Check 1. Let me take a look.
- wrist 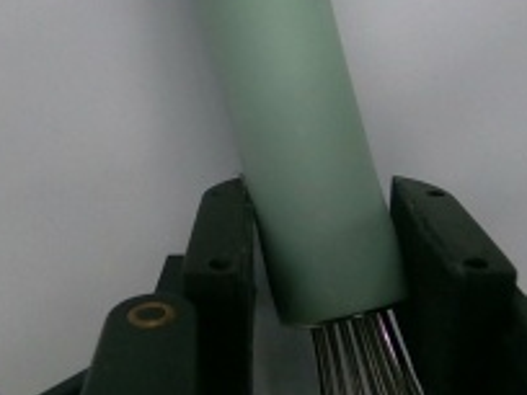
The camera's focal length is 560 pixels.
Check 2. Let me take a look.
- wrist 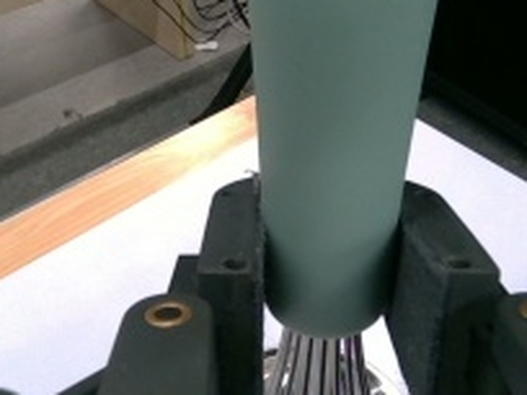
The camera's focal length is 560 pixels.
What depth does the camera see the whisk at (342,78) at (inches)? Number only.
2.7
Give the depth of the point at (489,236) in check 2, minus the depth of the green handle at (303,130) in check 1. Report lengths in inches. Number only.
15.0
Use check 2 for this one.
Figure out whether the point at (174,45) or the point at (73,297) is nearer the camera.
point at (73,297)
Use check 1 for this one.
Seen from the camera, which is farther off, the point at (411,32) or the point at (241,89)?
point at (411,32)
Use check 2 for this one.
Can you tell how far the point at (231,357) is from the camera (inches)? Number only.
3.0
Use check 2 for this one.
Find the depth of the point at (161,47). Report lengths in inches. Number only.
72.1
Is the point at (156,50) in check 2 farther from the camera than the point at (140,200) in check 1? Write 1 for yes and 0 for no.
1
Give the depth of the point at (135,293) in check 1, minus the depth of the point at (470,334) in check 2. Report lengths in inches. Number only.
1.5
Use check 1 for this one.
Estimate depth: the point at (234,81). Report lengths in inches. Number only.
3.3
